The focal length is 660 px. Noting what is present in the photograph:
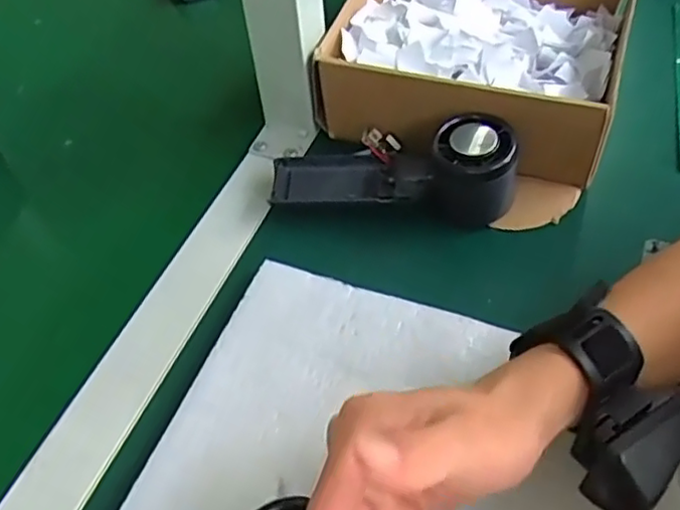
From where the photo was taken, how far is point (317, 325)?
395 millimetres

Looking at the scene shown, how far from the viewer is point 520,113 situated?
422mm

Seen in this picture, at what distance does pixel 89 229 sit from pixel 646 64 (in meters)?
0.559

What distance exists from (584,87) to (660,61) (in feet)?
0.678

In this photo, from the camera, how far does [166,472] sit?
1.131 ft

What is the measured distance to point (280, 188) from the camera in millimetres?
461

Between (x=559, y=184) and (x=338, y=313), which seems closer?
(x=338, y=313)

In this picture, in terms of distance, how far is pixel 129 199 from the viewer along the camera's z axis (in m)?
0.636

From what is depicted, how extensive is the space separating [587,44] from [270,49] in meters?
0.243

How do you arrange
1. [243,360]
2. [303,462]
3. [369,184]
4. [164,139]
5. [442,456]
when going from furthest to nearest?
[164,139]
[369,184]
[243,360]
[303,462]
[442,456]

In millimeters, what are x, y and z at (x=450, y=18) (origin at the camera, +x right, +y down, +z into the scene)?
(81, -174, 480)

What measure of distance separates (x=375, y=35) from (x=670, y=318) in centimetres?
29.0

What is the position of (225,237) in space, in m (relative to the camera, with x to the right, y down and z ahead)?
(-0.076, -0.011, 0.444)

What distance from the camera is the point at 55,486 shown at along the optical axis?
35.3 cm

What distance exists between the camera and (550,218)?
44.5cm

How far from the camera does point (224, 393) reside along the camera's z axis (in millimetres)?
372

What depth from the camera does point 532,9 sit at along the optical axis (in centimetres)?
52.3

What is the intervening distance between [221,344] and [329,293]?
2.77 inches

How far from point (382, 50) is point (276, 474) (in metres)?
0.297

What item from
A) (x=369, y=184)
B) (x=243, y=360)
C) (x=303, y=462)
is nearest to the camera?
(x=303, y=462)

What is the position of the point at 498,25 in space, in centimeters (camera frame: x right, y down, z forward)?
(12.2, -17.7, 50.1)

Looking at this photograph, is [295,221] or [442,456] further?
[295,221]

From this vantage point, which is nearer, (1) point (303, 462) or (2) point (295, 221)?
(1) point (303, 462)
